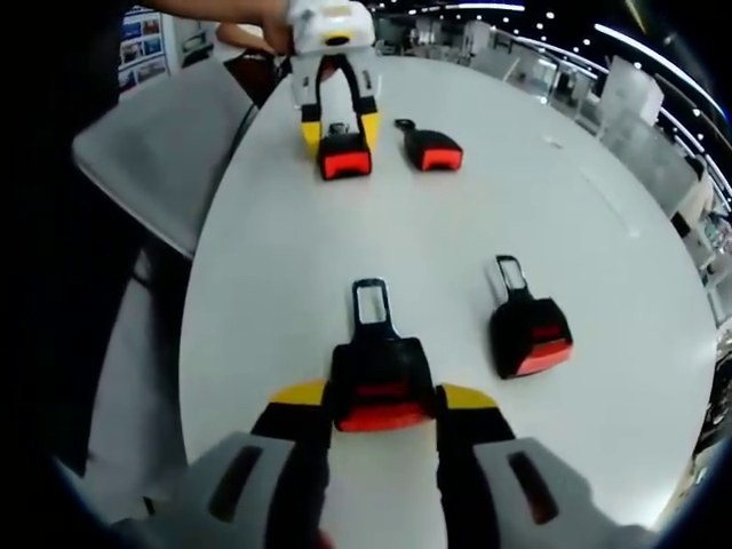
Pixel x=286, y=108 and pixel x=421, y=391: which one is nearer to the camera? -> pixel x=421, y=391
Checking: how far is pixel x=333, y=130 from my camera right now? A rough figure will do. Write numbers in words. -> twenty-eight centimetres
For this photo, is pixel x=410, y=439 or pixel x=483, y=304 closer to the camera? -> pixel x=410, y=439
